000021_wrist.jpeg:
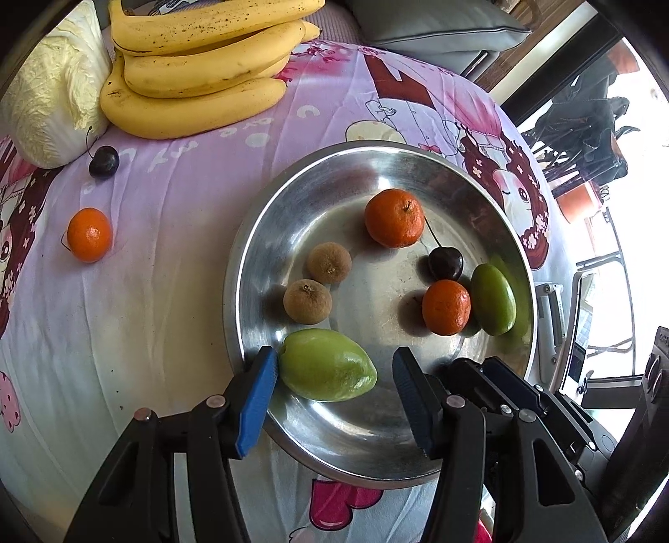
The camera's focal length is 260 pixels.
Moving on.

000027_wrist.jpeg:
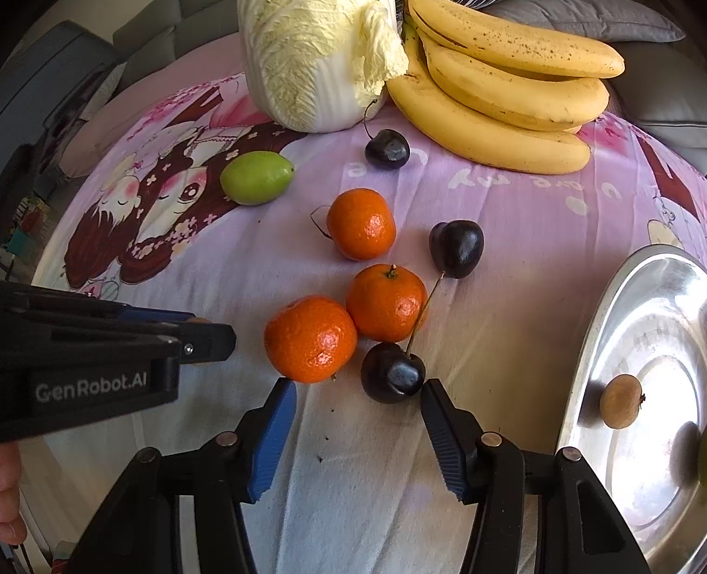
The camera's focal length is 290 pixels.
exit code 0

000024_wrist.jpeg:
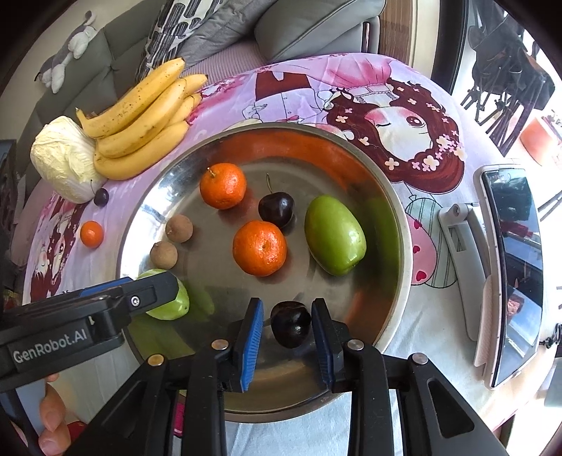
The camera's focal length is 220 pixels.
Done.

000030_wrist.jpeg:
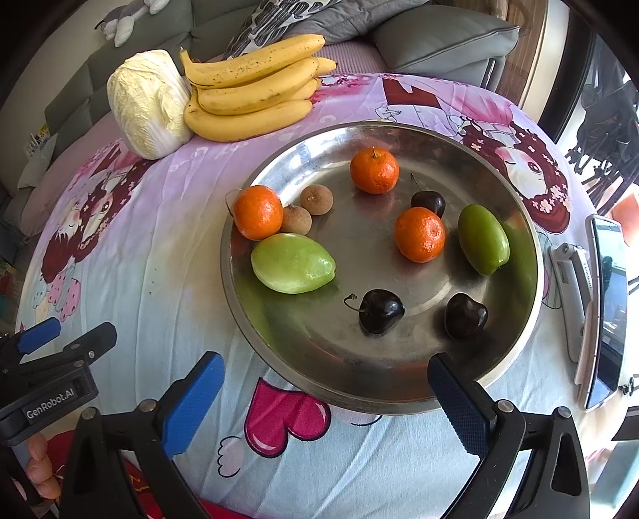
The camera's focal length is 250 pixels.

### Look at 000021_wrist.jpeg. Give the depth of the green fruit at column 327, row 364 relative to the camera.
117 mm

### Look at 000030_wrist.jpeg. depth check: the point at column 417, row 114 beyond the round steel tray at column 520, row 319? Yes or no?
yes

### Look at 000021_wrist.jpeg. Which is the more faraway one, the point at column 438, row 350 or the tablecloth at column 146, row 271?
the point at column 438, row 350

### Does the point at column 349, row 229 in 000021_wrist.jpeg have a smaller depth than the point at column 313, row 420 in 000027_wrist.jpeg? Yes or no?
no

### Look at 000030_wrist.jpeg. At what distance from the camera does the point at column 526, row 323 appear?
110 mm

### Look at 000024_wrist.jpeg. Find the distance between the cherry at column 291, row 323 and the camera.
111 mm

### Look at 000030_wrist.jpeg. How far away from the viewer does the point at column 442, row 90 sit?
268 mm

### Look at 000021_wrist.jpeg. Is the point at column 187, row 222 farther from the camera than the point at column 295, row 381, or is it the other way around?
the point at column 187, row 222

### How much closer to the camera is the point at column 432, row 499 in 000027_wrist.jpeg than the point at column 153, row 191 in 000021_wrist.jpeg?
47 mm

